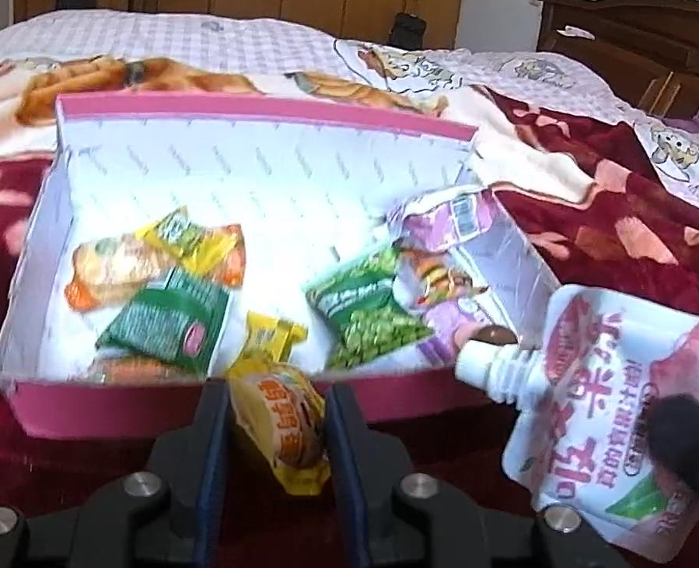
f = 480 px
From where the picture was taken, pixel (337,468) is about 0.09 metres away.
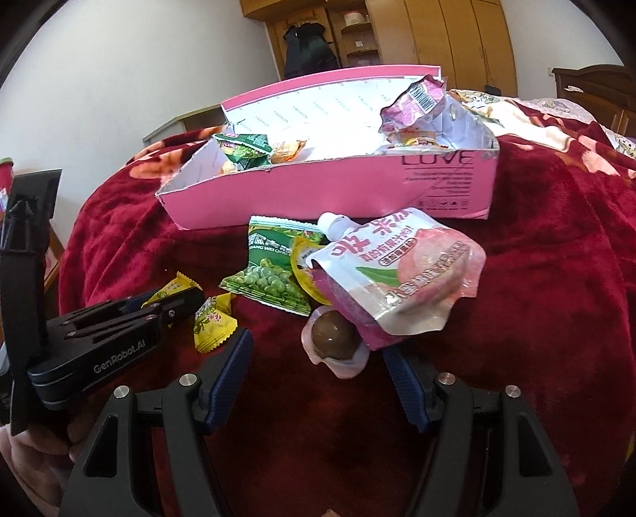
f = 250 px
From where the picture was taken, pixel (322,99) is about 0.24 metres away.
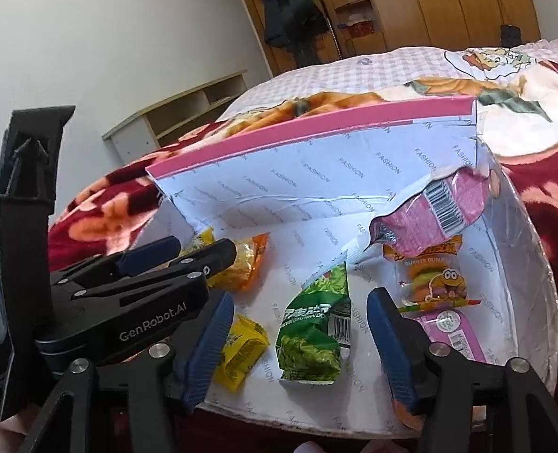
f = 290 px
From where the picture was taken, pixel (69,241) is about 0.36 metres away.
